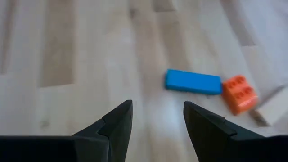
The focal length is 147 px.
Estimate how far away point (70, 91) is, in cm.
19.5
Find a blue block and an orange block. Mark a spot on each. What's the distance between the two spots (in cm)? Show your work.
Blue block: pixel (193, 83), depth ≈ 19.6 cm
Orange block: pixel (240, 93), depth ≈ 19.1 cm
Gap in the image plane ≈ 6.2 cm
Depth gap = 19.6 − 19.1 = 0.5 cm
Total distance = √(gap in the image plane² + depth gap²) = √(6.2² + 0.5²) = 6.2 cm
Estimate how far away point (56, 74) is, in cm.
20.2
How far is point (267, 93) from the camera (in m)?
0.215
